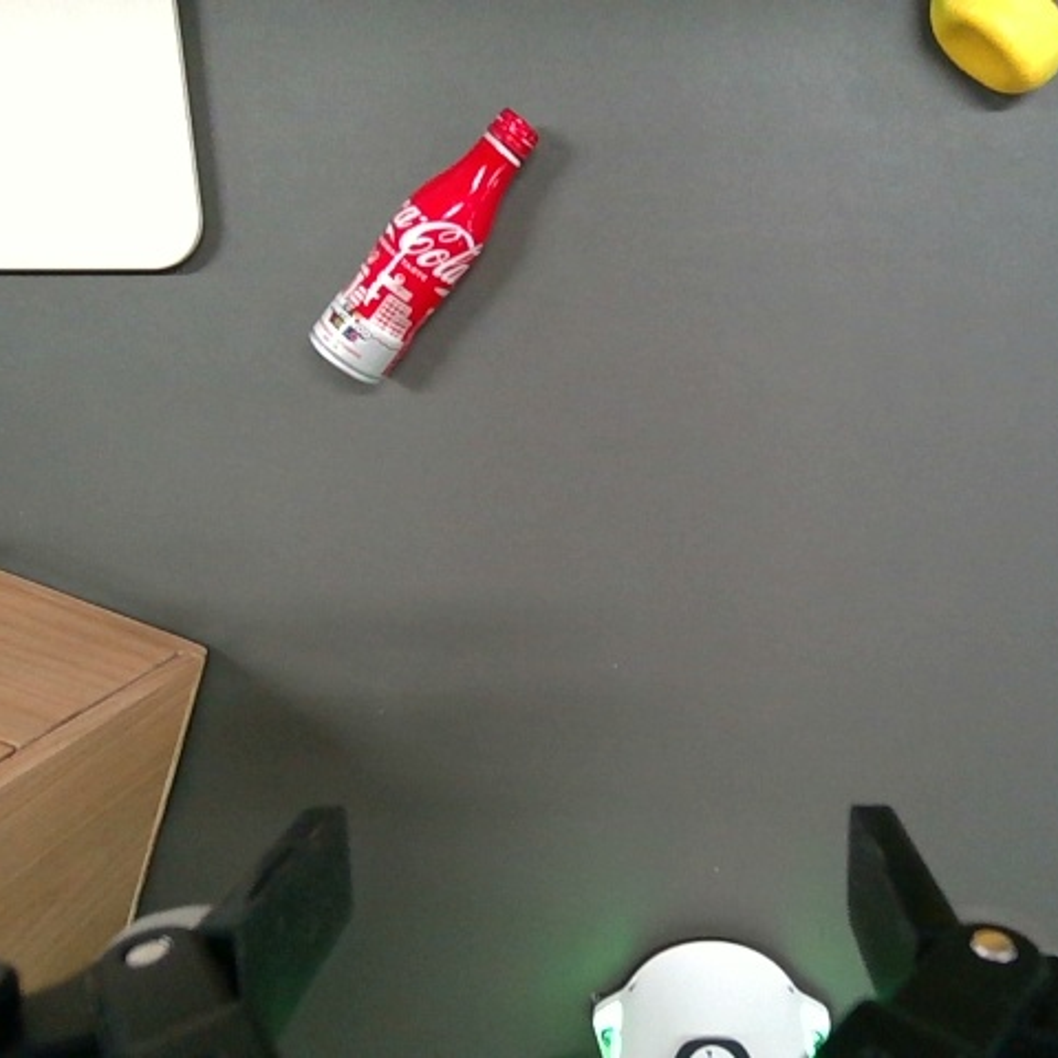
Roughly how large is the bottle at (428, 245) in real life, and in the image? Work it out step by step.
True size ≈ 18.5 cm
Endpoints: (340, 366), (522, 120)
Size in the image = √((522 − 340)² + (366 − 120)²) = 306 px
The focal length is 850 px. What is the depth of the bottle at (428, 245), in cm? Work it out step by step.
Distance = focal length × true size ÷ size in the image = 850 × 18.5 ÷ 306 = 51.4 cm
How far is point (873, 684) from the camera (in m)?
0.61
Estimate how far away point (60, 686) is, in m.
0.52
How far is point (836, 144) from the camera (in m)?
0.53
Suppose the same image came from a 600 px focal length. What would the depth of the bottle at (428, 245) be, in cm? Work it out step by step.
Distance = focal length × true size ÷ size in the image = 600 × 18.5 ÷ 306 = 36.3 cm
